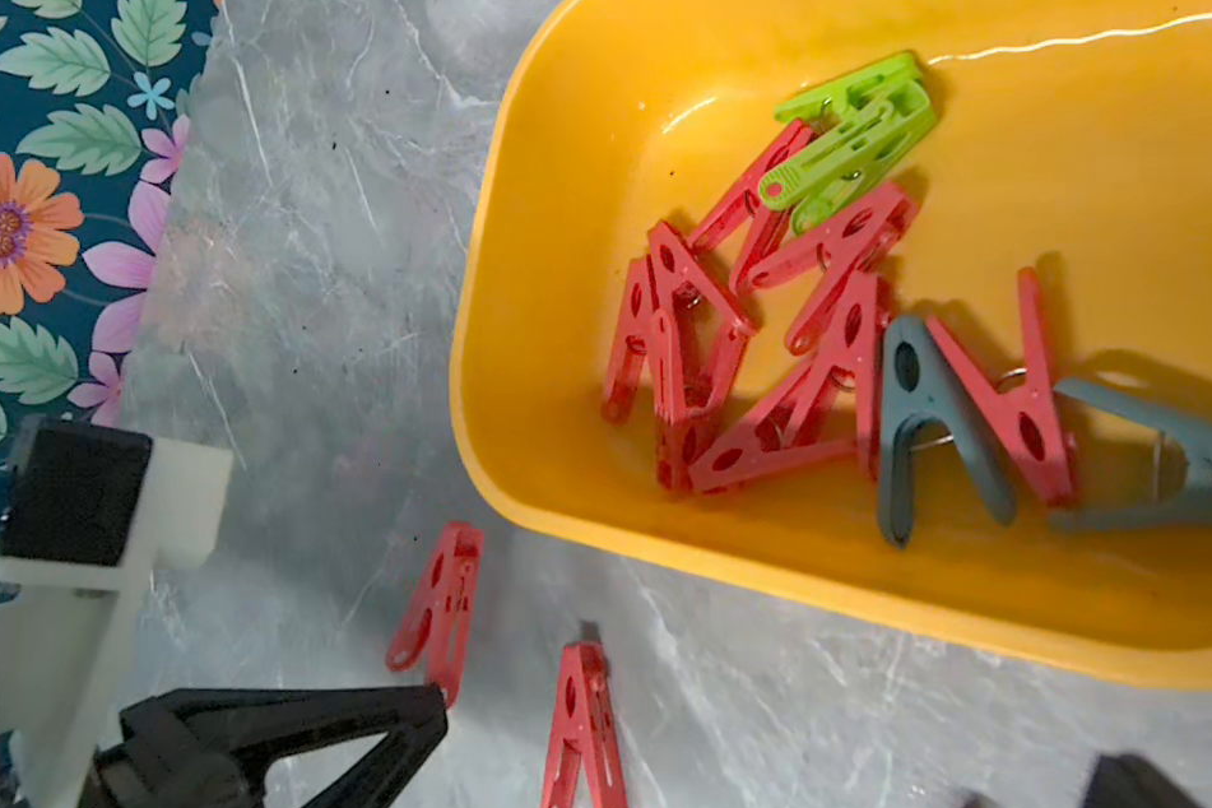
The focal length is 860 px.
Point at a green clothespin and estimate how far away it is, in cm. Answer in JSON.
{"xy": [823, 103], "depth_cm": 27.7}
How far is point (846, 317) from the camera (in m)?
0.25
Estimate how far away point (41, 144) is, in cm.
61.7
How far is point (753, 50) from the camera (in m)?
0.29
